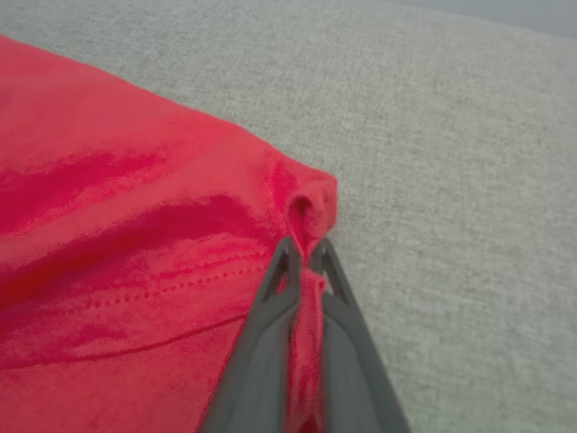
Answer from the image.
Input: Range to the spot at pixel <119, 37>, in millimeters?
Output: 174 millimeters
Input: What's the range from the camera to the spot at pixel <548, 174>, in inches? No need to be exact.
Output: 5 inches
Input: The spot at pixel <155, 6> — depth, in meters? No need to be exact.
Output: 0.20 meters
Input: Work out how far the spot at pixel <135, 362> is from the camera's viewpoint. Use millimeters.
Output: 91 millimeters
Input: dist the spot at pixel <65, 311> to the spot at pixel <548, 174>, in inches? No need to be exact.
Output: 7 inches
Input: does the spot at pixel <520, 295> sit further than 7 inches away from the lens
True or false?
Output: False
